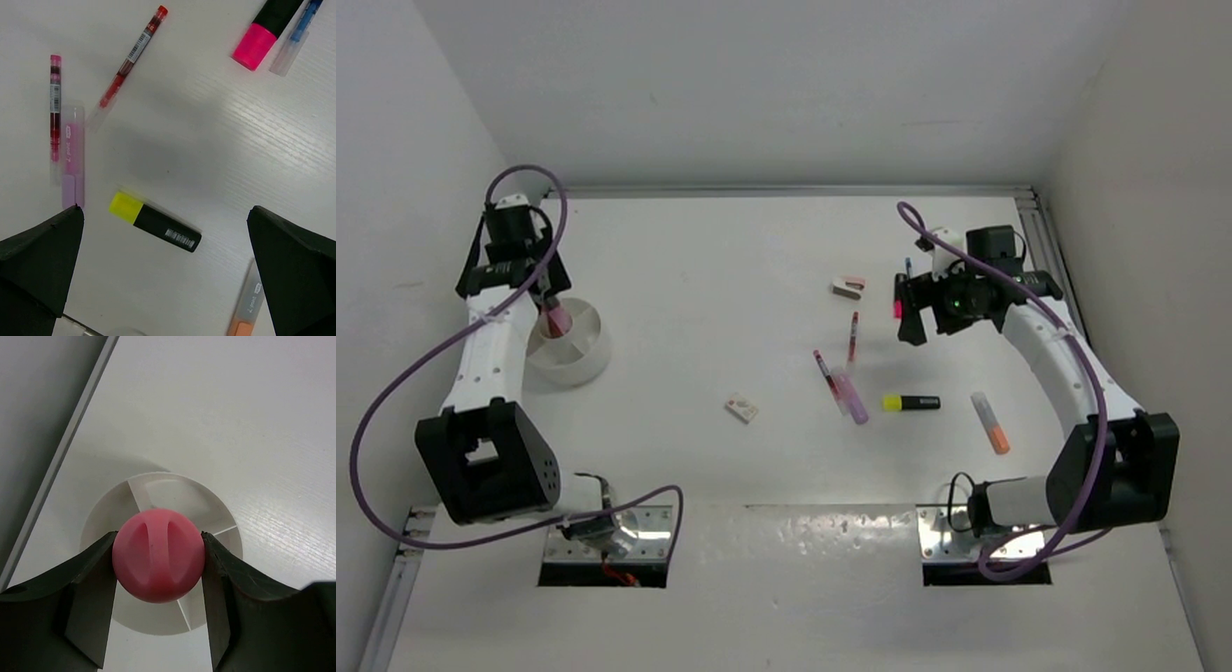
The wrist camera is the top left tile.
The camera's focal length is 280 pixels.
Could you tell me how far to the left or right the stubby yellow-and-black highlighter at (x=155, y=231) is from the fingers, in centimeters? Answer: Best guess: 1.3 centimeters left.
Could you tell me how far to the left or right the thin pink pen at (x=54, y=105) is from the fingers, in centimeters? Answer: Best guess: 11.8 centimeters left.
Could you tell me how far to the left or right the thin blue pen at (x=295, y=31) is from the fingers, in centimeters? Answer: Best guess: 11.7 centimeters right.
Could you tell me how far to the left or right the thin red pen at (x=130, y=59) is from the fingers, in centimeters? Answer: Best guess: 3.4 centimeters left.
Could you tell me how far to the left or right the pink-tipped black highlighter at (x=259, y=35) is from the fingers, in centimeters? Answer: Best guess: 8.4 centimeters right.
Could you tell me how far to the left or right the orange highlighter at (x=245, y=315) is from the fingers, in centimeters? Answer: Best guess: 8.9 centimeters right.
